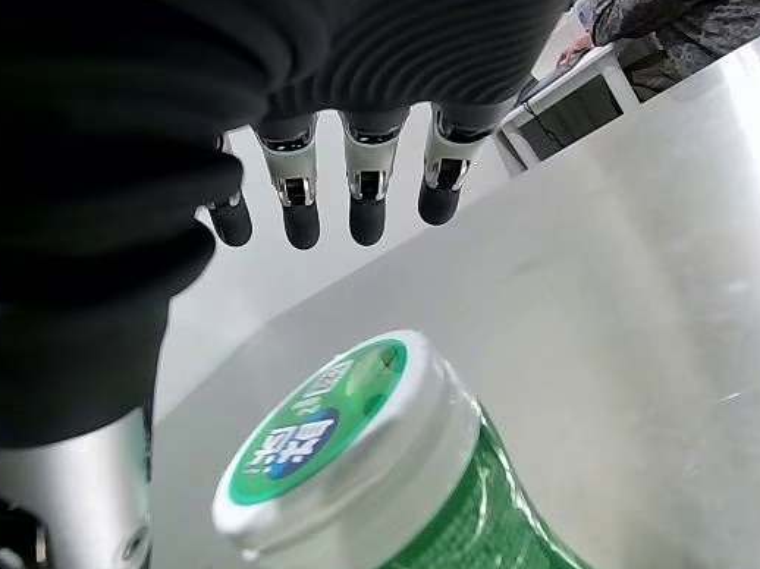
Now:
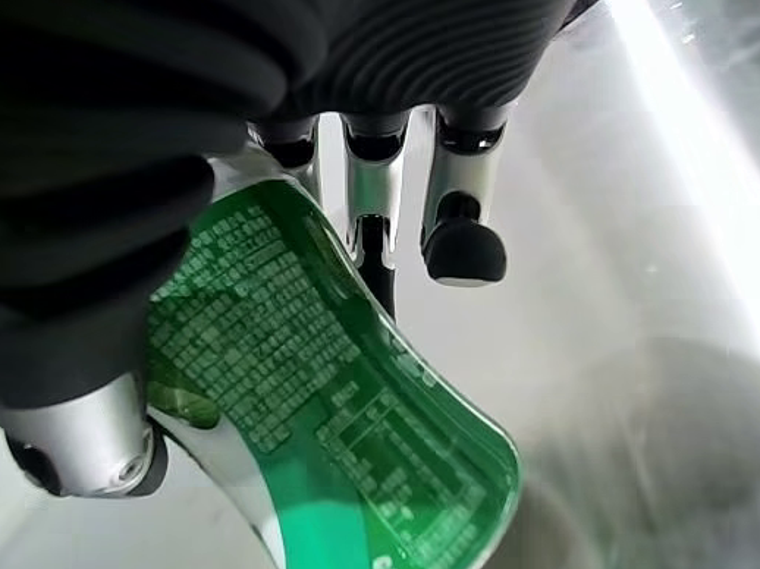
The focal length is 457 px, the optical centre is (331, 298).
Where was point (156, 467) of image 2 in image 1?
on the gripper
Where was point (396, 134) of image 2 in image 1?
on the gripper
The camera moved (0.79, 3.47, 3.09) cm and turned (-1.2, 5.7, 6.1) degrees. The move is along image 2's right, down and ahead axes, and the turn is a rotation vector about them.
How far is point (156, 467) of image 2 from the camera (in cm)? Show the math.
Match in image 1: it moves with the camera, so can't triangulate
Estimated depth ≈ 10.4 cm
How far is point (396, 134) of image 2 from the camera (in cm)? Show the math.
Match in image 1: it moves with the camera, so can't triangulate
Estimated depth ≈ 12.5 cm
